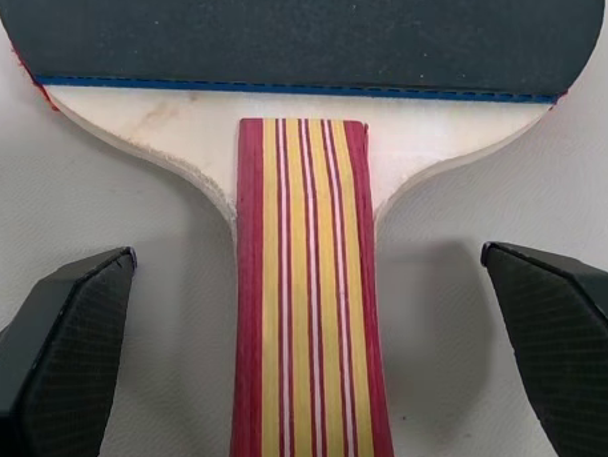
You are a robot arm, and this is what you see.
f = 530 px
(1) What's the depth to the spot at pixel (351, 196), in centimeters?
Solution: 9.6 cm
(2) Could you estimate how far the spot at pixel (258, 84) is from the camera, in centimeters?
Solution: 10.9 cm
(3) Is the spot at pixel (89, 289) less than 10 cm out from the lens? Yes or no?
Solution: Yes
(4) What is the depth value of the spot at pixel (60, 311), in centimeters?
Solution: 6.8 cm
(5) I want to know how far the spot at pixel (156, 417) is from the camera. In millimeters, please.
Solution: 96 mm
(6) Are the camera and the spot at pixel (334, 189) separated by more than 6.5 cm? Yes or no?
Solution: Yes
